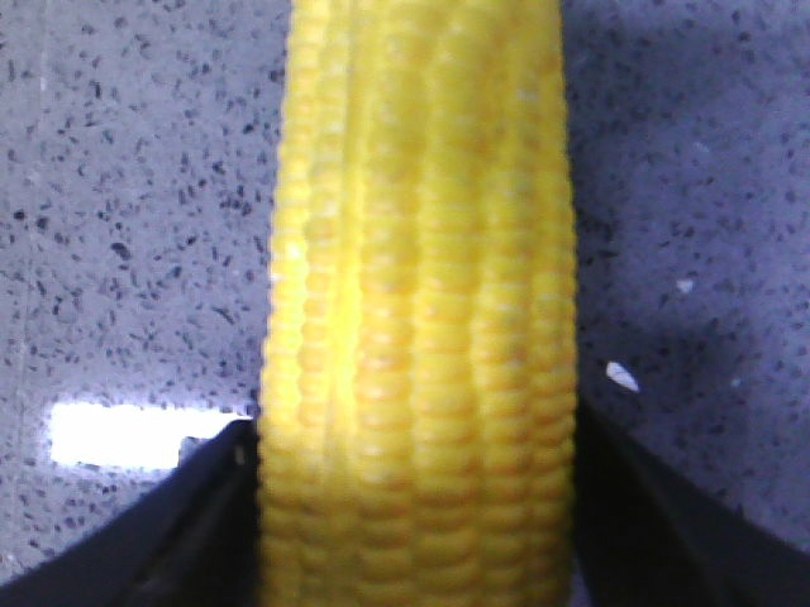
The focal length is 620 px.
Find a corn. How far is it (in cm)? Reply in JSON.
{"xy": [420, 369], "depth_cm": 8.4}
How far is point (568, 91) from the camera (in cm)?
12.9
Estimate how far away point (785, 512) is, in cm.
12.9
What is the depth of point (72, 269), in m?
0.13
